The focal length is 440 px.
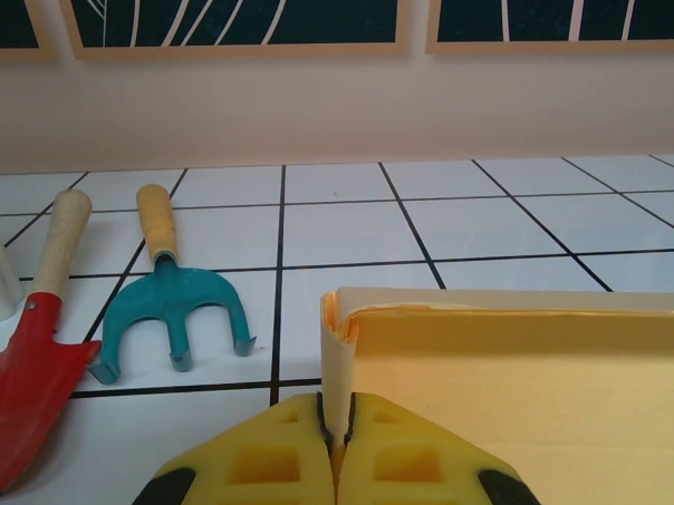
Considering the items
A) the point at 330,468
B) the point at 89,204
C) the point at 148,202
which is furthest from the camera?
the point at 148,202

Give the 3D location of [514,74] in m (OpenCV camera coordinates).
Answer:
(0.189, -0.189, 0.470)

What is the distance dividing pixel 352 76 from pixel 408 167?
112mm

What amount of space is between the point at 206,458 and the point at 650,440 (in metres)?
0.113

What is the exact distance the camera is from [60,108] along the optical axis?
448mm

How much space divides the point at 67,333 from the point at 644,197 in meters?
0.450

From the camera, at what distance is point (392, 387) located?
10.8 centimetres

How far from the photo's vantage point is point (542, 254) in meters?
0.304

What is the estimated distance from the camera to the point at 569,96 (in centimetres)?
48.6

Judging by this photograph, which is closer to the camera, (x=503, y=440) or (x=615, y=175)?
(x=503, y=440)

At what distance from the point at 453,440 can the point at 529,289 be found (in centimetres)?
22.0

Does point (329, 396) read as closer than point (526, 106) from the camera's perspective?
Yes

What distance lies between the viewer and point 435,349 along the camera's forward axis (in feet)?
0.353

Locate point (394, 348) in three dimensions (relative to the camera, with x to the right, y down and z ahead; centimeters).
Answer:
(1.4, 2.3, 10.8)

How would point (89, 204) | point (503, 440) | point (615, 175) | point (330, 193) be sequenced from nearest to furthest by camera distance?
point (503, 440), point (89, 204), point (330, 193), point (615, 175)

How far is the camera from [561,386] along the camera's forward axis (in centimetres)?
11.2

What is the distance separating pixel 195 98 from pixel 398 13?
0.724 feet

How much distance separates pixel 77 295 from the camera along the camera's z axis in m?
0.261

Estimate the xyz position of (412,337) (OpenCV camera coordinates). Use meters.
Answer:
(0.018, 0.020, 0.105)

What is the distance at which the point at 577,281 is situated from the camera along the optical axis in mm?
276

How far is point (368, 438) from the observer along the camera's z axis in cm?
7.2

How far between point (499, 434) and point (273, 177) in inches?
13.93
